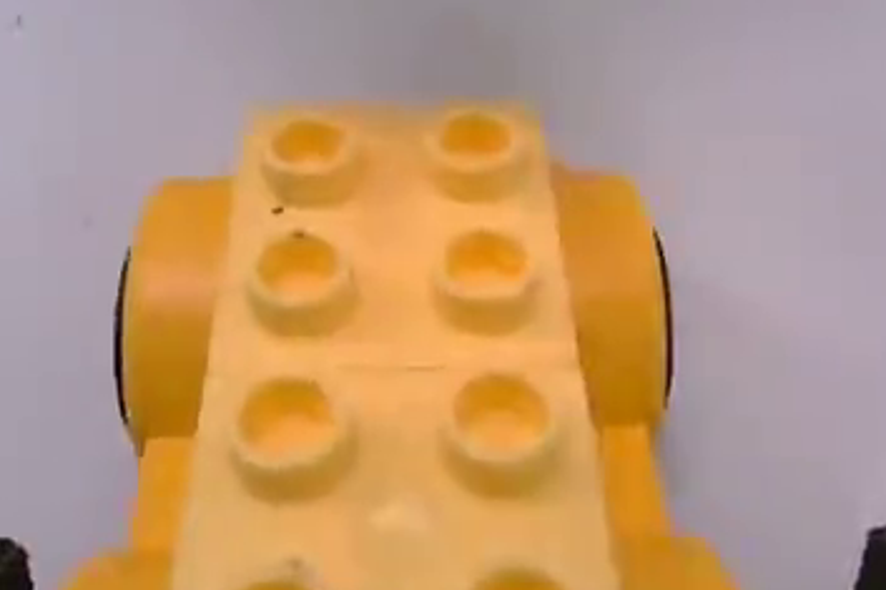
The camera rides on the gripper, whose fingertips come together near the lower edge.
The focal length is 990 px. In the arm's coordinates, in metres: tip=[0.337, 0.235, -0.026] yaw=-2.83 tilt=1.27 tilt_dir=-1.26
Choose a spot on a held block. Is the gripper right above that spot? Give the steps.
Held block: at (397, 556)
Where the gripper would land: (449, 588)
Gap right in the picture ~ -0.004 m
Gap up in the picture ~ -0.010 m (as if seen from straight overhead; perspective puts the point's pixel above the landing spot)
Picture right, in the arm's axes = (cos(yaw), sin(yaw)) = (cos(-2.83), sin(-2.83)) = (-0.952, -0.307)
Picture up, in the arm's axes = (-sin(yaw), cos(yaw)) = (0.307, -0.952)
Move = gap right * picture right + gap up * picture up = -0.004 * (-0.952, -0.307) + (-0.010) * (0.307, -0.952) = (0.001, 0.011) m
New position = tip + move = (0.337, 0.235) + (0.001, 0.011) = (0.338, 0.246) m
Length of the move = sqrt(0.001**2 + 0.011**2) = 0.011 m
Lined up (within 0.02 m)? 0.011 < 0.02, so yes
